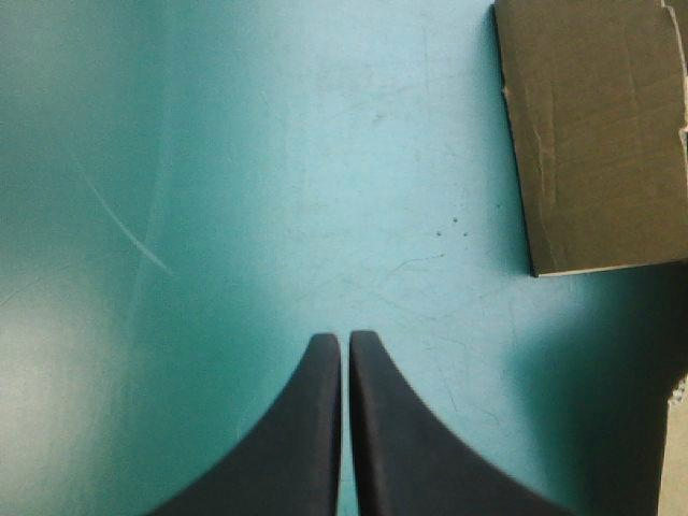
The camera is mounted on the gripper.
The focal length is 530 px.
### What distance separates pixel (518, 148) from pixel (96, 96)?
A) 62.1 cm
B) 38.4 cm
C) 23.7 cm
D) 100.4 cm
C

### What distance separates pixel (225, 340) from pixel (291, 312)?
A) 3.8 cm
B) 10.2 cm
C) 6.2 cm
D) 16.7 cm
A

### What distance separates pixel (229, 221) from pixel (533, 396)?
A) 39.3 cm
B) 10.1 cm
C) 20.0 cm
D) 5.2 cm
C

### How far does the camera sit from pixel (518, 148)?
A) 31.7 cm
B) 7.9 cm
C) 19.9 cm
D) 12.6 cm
A

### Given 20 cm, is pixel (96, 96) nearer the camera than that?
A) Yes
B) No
B

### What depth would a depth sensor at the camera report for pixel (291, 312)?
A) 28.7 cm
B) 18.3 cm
A

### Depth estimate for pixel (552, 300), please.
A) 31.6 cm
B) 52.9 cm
A

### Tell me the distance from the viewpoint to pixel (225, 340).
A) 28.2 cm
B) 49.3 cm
A

